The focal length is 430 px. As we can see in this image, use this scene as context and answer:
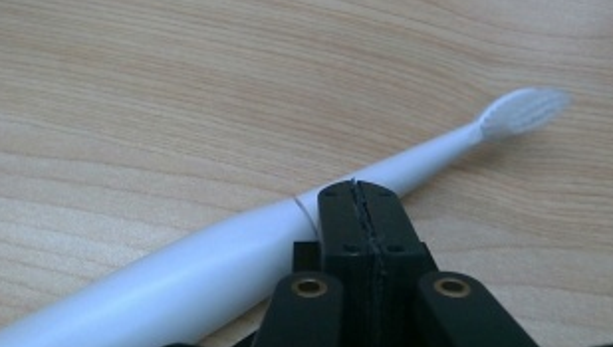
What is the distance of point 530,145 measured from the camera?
136 millimetres

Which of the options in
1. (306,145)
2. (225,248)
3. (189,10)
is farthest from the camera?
(189,10)

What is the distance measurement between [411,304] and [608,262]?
80 mm

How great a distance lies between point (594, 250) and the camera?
120mm

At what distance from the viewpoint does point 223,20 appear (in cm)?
16.3

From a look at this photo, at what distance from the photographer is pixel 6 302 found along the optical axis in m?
0.118

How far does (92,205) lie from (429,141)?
10.3cm

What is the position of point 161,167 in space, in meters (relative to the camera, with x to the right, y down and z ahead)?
(-0.045, -0.002, 0.135)

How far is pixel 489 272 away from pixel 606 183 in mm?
49

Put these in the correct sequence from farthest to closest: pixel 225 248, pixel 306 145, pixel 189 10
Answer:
pixel 189 10 > pixel 306 145 > pixel 225 248

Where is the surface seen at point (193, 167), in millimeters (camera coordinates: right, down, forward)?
(-35, -2, 135)

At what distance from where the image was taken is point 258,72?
0.497 feet

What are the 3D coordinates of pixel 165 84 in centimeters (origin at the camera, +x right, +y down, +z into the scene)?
(-4.8, -3.1, 15.0)

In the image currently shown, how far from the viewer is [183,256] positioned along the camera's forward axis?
108mm

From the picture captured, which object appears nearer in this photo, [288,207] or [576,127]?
[288,207]

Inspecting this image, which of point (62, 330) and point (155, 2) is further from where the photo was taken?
point (155, 2)

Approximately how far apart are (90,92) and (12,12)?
5.3 cm

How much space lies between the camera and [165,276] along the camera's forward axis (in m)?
0.100

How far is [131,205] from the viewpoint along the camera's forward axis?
0.426 ft

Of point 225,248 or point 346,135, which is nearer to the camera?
point 225,248

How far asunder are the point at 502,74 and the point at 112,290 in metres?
0.139

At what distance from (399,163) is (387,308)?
43mm

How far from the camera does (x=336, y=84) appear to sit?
0.486ft
